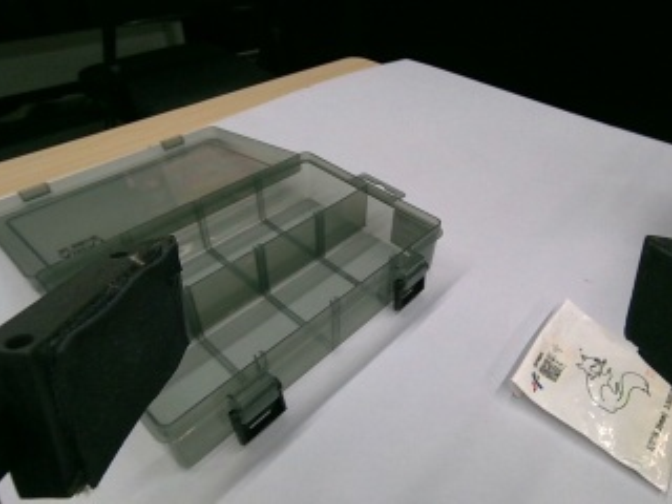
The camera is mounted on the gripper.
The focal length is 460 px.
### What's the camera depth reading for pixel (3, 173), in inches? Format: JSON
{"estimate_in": 17.3}

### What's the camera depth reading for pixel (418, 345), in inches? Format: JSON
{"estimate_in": 10.5}

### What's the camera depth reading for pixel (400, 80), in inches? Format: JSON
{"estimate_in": 23.0}

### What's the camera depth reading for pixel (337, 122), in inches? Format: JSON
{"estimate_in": 19.1}

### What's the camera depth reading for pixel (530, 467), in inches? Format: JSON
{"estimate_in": 8.3}

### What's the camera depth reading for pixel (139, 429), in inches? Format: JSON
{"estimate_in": 9.0}

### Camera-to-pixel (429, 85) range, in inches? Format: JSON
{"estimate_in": 22.6}

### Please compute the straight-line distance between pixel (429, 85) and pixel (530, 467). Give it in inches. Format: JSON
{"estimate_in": 19.1}

